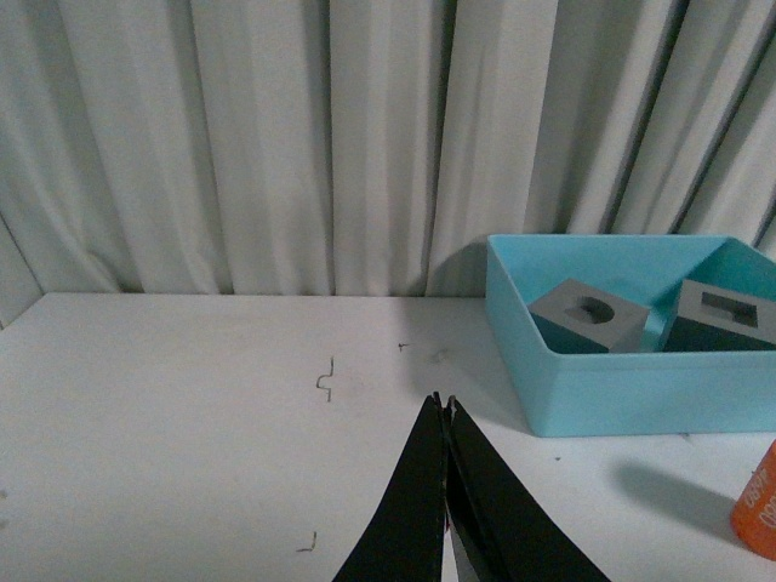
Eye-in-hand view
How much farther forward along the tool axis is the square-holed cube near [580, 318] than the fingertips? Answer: Still 32.4 cm.
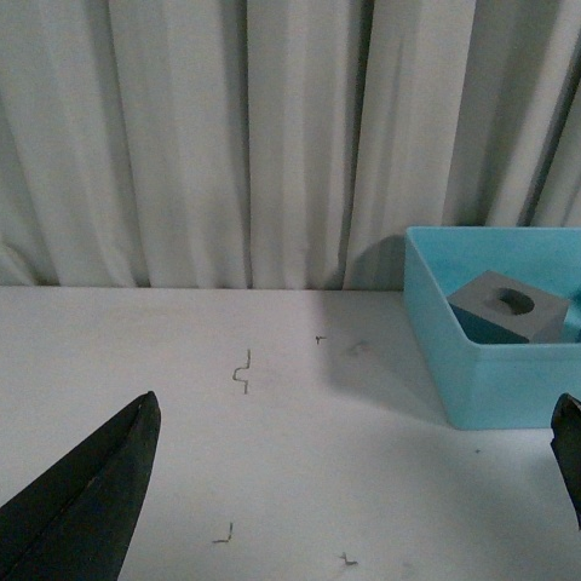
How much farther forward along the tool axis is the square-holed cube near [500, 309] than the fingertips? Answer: Still 32.2 cm.
